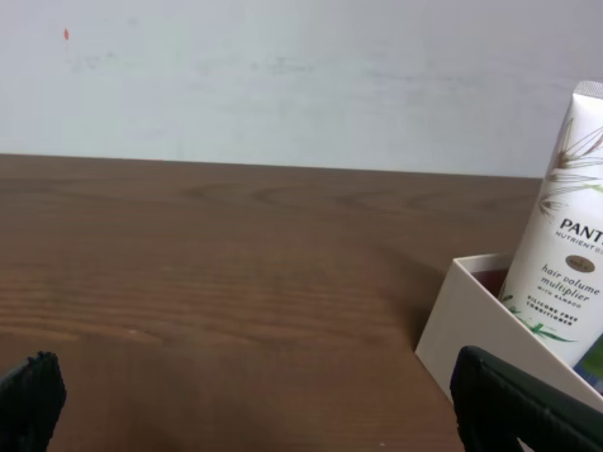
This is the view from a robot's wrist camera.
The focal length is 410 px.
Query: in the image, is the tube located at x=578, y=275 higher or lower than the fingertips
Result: In the image, the tube located at x=578, y=275 appears higher than the fingertips.
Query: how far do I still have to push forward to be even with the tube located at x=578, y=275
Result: 11.3 centimeters along the approach axis.
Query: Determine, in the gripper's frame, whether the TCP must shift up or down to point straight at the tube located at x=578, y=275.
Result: It's down in the gripper's frame.
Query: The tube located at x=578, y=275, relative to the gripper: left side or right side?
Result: right
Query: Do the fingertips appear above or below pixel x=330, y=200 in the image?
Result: The fingertips appear below pixel x=330, y=200 in the image.
